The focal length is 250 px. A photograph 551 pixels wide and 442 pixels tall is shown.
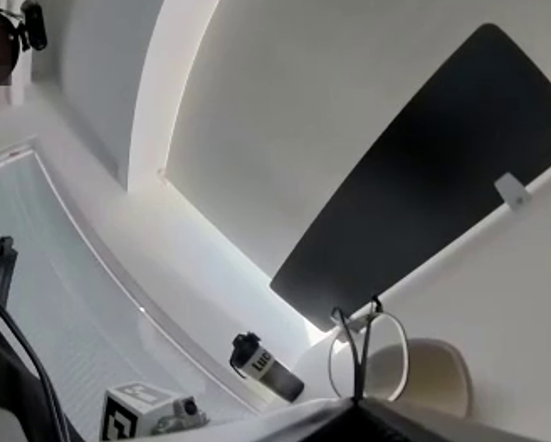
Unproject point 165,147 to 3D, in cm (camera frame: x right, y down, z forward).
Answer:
(-48.4, -32.4, 114.7)

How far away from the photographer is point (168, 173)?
121.7 cm

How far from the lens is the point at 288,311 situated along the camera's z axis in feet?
3.359

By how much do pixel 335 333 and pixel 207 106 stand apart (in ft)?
2.893

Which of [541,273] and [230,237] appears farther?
[230,237]

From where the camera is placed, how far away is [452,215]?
1.261 feet

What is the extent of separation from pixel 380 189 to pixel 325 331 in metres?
0.489

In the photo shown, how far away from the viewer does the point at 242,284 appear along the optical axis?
104.0 cm

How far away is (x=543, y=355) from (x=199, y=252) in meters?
1.097

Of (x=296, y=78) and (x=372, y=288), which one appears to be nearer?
(x=372, y=288)

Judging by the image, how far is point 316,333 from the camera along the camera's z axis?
3.144 ft

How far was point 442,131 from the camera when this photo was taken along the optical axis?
35.1 cm

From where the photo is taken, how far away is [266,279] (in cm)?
107.6

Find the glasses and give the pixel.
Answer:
(358, 343)

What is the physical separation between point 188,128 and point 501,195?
1047 mm

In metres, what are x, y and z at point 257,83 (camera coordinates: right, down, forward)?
(-0.069, -0.415, 0.772)

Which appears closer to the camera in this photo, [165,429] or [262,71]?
[165,429]

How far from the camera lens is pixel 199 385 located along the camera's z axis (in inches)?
29.85
